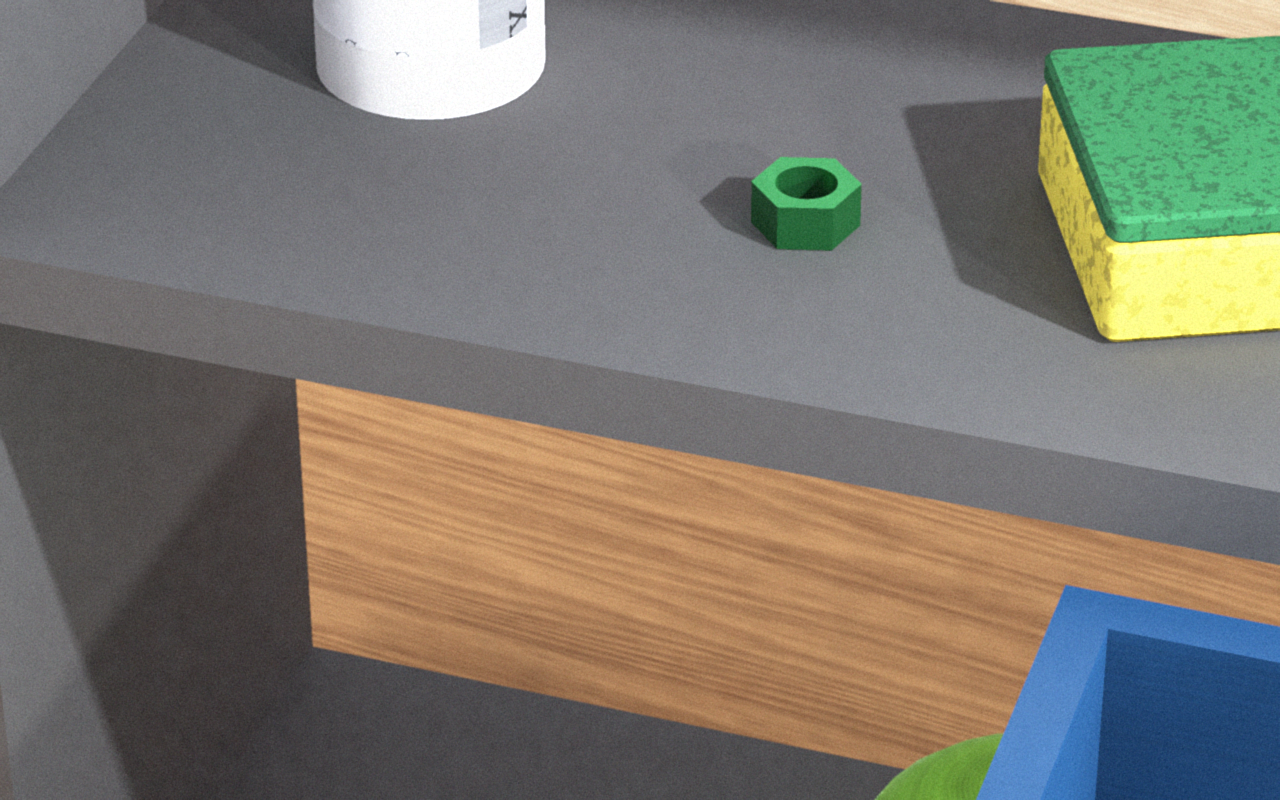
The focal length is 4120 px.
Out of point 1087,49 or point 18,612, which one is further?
point 18,612

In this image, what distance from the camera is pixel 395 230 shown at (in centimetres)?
83.5

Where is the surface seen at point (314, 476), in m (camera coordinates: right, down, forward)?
(-0.093, 0.022, 1.176)

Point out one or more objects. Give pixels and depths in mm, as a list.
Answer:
- nut [806, 203]: 823 mm

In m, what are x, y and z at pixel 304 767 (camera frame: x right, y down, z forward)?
(-0.085, 0.093, 1.044)

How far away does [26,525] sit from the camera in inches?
35.13

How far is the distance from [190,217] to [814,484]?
1.202 feet

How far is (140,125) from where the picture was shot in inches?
34.22

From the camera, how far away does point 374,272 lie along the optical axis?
0.82m

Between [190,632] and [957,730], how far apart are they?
211mm

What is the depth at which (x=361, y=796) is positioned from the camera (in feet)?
3.40

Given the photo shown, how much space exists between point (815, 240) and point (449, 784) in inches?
10.32

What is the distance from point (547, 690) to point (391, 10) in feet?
0.94

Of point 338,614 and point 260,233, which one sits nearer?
point 260,233

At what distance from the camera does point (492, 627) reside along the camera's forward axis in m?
1.12

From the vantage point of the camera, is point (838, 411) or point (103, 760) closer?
point (838, 411)

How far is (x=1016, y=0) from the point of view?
301.0cm

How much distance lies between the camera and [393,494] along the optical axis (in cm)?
116.9
